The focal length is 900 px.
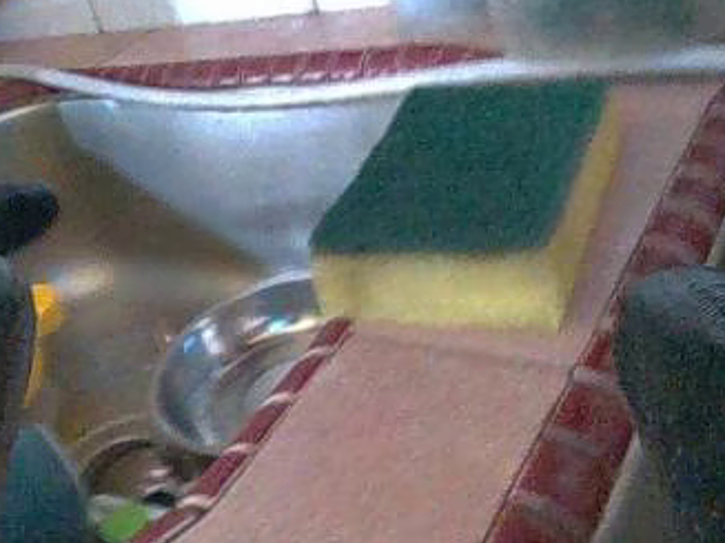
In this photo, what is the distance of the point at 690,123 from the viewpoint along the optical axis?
297 mm

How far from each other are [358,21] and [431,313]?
0.289 m

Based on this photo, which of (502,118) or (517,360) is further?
(502,118)

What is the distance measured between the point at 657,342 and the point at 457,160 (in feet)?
0.568

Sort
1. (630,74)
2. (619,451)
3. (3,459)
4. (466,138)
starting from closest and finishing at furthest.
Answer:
(3,459)
(619,451)
(466,138)
(630,74)

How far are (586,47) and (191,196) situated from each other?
274mm

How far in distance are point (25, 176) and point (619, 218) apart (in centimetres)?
42.6

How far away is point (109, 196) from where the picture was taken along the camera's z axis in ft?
1.848

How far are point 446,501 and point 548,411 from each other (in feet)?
0.108

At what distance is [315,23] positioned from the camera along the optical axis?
504mm

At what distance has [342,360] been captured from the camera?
23.7cm

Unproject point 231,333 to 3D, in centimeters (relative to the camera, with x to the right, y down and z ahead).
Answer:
(-7.8, 3.6, 51.7)

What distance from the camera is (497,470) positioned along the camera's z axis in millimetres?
191

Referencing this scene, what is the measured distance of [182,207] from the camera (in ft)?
1.780

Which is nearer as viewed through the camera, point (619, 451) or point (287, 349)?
point (619, 451)

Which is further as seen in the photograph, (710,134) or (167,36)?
(167,36)

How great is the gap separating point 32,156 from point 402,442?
43.6 cm

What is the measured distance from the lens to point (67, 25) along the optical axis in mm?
632

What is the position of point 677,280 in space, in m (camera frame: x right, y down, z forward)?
(0.032, 0.001, 0.096)

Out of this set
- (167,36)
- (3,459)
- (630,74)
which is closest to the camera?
(3,459)

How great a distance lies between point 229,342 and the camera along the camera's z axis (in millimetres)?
514

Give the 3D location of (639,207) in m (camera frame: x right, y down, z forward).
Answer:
(0.077, -0.018, 0.263)

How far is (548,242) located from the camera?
22.0cm
